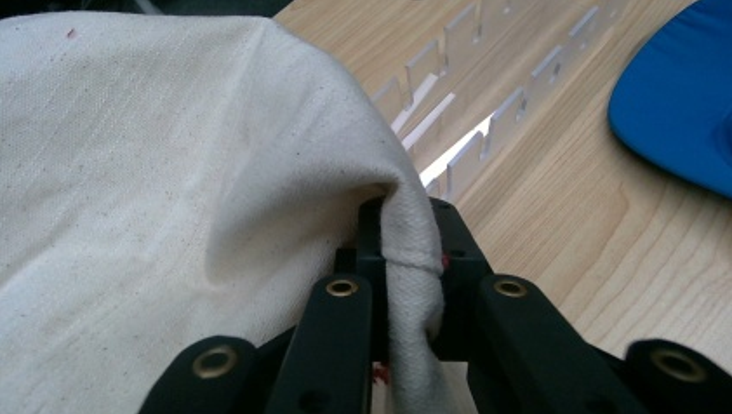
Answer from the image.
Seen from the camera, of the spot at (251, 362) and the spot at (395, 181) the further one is the spot at (395, 181).
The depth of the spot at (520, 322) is 65 mm.
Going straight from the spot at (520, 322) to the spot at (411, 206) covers 34 mm.
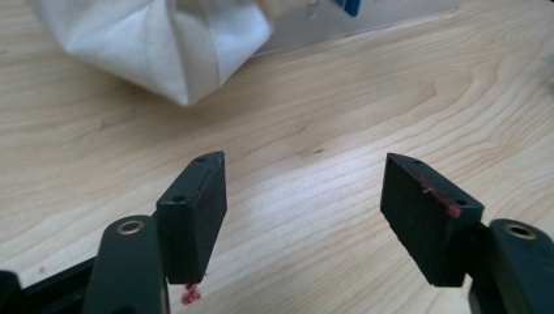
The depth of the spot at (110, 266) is 57 mm.
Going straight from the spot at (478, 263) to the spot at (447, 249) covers 7 mm.
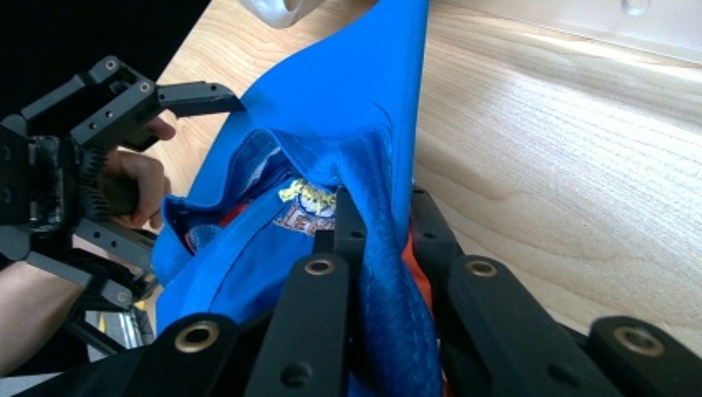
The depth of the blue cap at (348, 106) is 155 mm.
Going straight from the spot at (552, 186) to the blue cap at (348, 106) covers 109 mm.
